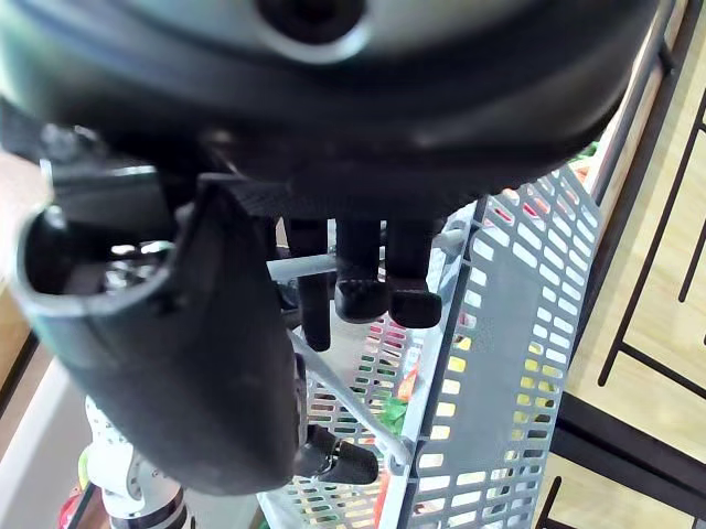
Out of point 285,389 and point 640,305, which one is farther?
point 640,305

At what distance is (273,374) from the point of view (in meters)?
0.077

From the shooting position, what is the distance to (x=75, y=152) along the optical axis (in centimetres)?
5.1

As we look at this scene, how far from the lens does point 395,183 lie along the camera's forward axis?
62mm

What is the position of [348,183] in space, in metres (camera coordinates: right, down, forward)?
(-0.002, -0.016, 0.062)

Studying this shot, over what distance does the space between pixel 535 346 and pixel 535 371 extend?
0.062ft

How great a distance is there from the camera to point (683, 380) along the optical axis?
1.844ft

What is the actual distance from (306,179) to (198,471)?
65mm

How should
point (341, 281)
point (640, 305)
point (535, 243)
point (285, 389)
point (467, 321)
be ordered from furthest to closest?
point (640, 305)
point (535, 243)
point (467, 321)
point (341, 281)
point (285, 389)

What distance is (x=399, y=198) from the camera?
67mm

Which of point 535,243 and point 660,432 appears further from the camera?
point 660,432

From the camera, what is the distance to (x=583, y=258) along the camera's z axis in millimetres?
278

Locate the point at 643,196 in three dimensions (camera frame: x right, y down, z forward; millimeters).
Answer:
(451, -119, 524)

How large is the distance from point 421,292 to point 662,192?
636 millimetres

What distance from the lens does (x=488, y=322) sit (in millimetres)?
198

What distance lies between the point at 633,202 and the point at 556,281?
40.7cm

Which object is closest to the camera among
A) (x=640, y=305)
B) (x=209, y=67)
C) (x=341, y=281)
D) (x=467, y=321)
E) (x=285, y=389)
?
(x=209, y=67)

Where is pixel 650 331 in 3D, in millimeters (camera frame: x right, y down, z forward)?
(476, 98, 542)

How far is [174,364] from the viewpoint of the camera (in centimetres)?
5.9

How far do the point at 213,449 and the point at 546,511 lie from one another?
2.108 ft

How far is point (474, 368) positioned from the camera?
0.640ft

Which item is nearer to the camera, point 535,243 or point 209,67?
point 209,67

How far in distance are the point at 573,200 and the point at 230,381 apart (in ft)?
0.883
